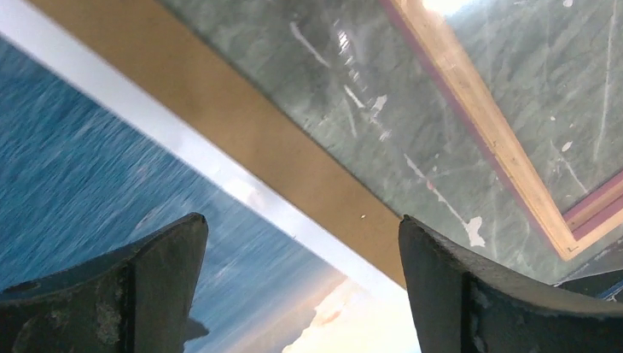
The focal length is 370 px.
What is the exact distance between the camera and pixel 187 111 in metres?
0.17

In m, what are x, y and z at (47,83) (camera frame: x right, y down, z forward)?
(-0.111, -0.039, 0.155)

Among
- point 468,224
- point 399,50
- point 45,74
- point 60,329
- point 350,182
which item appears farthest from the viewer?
point 468,224

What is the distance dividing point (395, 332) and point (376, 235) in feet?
0.37

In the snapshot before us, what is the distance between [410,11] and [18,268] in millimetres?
234

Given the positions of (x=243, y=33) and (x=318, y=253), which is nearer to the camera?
(x=243, y=33)

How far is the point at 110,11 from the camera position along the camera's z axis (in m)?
0.15

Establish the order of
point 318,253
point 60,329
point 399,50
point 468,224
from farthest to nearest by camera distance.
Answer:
point 468,224
point 318,253
point 399,50
point 60,329

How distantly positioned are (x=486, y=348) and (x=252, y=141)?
0.474ft

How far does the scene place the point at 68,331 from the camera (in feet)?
0.22

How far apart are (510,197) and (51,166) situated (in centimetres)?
27.5

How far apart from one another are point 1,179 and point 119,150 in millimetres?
54

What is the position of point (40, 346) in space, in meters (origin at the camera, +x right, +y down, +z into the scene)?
(-0.045, 0.028, 0.061)

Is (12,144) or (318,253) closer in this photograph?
(12,144)

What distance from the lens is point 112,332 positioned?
81mm

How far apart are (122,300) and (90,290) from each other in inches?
0.48

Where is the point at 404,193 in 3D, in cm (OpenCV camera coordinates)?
(5.9, 1.1, 23.3)

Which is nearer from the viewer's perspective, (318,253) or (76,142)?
(76,142)

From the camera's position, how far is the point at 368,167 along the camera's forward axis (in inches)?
8.52

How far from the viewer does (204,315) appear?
0.24 metres

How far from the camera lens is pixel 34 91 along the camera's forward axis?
155 mm

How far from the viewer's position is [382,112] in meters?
0.20

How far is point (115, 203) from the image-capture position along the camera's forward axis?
189 mm
